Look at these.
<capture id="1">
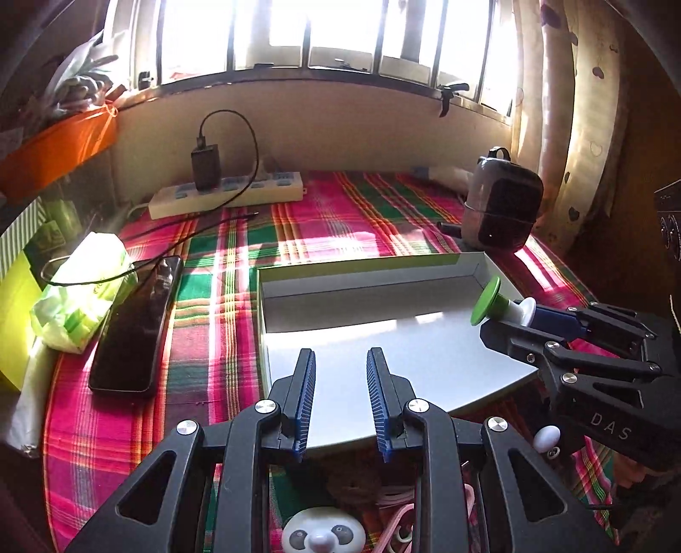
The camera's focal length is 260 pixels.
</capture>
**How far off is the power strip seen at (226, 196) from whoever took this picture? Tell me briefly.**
Around 352 mm.

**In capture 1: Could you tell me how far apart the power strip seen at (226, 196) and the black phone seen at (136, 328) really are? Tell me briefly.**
Looks like 242 mm.

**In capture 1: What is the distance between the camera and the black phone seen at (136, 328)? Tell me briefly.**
185 mm.

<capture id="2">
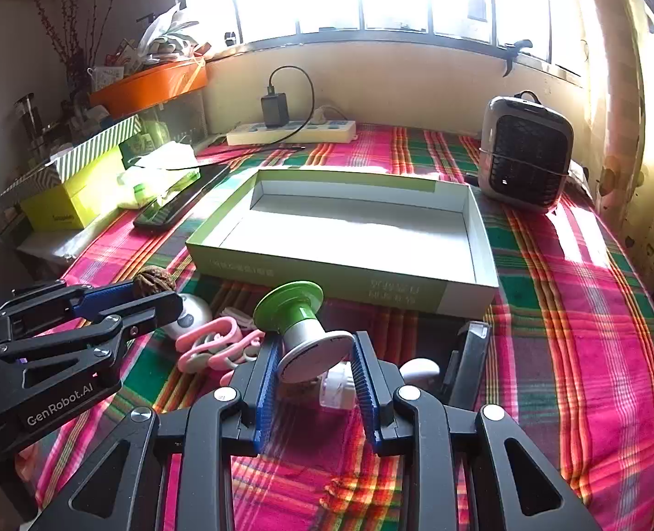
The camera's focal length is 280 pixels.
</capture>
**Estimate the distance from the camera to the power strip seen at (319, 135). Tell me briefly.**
About 471 mm from the camera.

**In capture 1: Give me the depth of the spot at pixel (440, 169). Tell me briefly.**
Somewhere near 484 mm.

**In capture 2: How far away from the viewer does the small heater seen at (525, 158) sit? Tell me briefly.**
249 mm from the camera.

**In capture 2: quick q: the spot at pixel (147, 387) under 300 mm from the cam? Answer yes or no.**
yes

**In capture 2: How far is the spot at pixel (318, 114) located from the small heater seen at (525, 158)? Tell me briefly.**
380 mm or so.

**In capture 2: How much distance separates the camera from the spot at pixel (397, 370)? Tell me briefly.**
About 92 mm from the camera.

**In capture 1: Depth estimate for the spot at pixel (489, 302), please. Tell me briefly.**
That's 127 mm.

